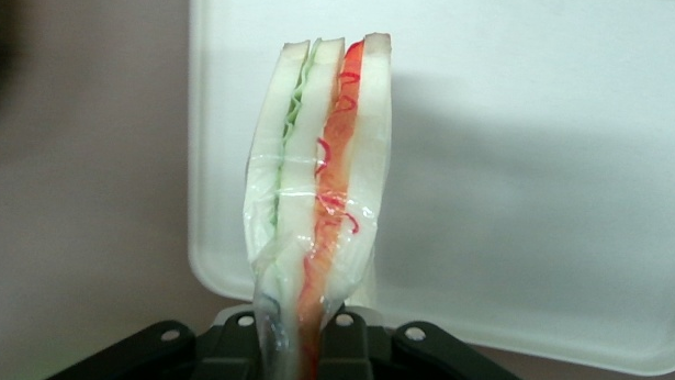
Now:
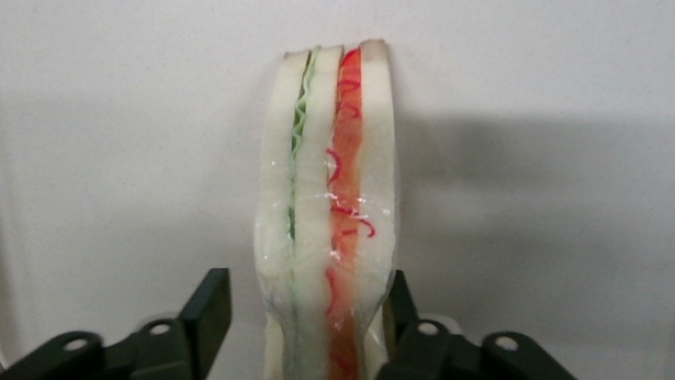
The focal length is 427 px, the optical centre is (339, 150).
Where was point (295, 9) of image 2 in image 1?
[458, 39]
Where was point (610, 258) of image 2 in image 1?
[650, 236]
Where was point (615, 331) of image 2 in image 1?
[644, 287]
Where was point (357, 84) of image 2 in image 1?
moved
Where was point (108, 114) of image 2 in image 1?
hidden
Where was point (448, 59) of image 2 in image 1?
[560, 87]
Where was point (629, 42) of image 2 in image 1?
out of view
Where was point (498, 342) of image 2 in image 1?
on the gripper
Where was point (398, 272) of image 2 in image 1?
on the gripper
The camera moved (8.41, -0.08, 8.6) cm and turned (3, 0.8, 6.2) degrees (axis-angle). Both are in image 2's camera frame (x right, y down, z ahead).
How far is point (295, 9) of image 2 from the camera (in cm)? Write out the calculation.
Match in image 1: (458, 39)
Lens distortion: small
With the camera's turn undone = (458, 39) rotated by (-3, -0.8, -6.2) degrees = (439, 51)
Parallax in x = 439 - 295 = 144 px
Pixels from centre = 439 - 339 = 100 px
Depth = (focal length * move right - pixels from centre * move ahead) / parallax = (427 * 8.41 - 100 * 8.6) / 144 = (3591.07 - 860) / 144 = 2731.07 / 144 = 19.0 cm
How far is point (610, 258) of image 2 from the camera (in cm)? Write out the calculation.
Match in image 1: (650, 236)
Lens distortion: small
With the camera's turn undone = (650, 236) rotated by (-3, -0.8, -6.2) degrees = (653, 225)
Parallax in x = 653 - 610 = 43 px
Pixels from centre = 653 - 339 = 314 px
Depth = (focal length * move right - pixels from centre * move ahead) / parallax = (427 * 8.41 - 314 * 8.6) / 43 = (3591.07 - 2700.4) / 43 = 890.67 / 43 = 20.7 cm
